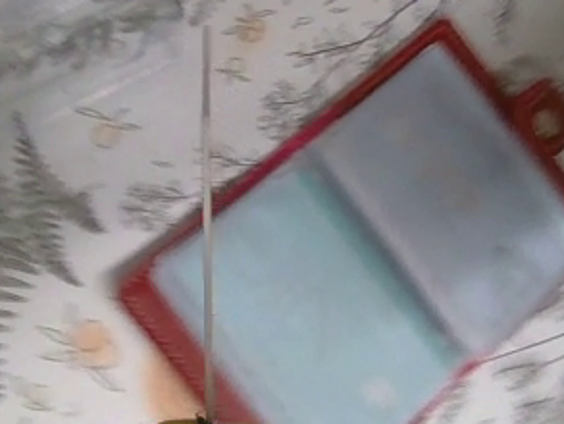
How wide does the hand have to open to take the card holder @ (416,220)?
Options: 31.0 centimetres | 17.6 centimetres | 54.7 centimetres | 10.0 centimetres
Answer: 10.0 centimetres
